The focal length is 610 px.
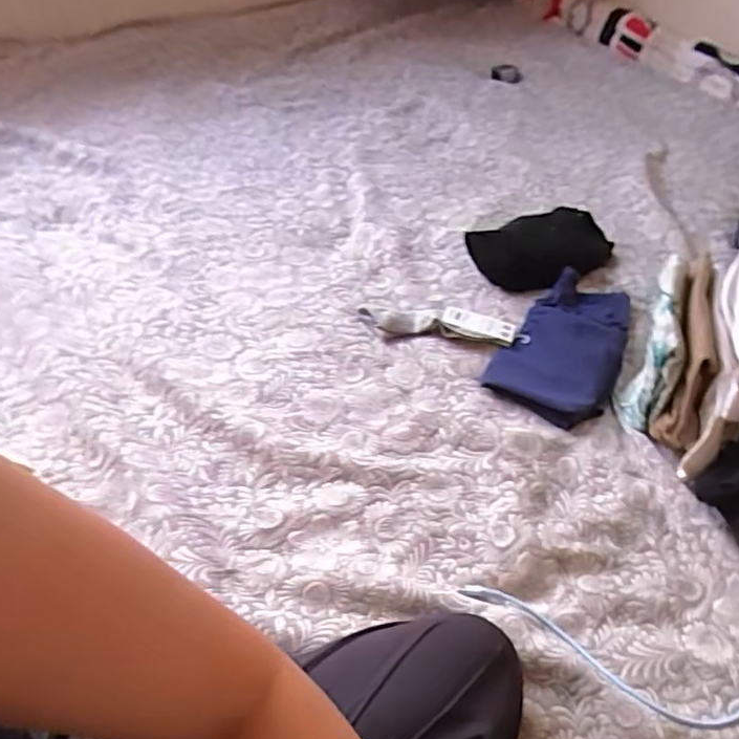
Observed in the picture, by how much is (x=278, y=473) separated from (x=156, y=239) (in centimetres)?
58.2

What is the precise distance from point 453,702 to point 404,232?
2.835ft

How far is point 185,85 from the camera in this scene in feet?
5.618

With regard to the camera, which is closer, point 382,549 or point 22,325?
point 382,549

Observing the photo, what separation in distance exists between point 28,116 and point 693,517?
1.554 m

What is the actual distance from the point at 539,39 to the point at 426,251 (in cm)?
101.8

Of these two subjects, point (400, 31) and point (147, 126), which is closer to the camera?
point (147, 126)

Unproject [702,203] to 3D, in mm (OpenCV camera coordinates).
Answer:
(658, -324, 1149)

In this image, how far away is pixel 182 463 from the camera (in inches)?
31.54

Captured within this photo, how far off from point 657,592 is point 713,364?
0.263 metres

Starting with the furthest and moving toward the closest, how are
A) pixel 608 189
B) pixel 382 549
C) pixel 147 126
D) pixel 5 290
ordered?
pixel 147 126, pixel 608 189, pixel 5 290, pixel 382 549

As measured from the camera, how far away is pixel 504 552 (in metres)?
0.646

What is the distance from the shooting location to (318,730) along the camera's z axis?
309 millimetres

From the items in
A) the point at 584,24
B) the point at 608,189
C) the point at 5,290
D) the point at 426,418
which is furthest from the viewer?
the point at 584,24

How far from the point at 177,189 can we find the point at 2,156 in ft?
1.406

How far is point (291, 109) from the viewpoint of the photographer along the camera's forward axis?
5.238 ft

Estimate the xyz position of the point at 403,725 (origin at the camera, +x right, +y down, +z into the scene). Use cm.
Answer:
(2.5, 26.9, 43.0)

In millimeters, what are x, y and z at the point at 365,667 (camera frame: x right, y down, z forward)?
(-2, 249, 488)

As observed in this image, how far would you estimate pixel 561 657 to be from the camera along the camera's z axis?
21.31 inches

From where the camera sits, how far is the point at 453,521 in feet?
2.256

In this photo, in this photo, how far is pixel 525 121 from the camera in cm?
141.8

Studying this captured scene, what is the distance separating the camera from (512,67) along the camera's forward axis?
1.657m
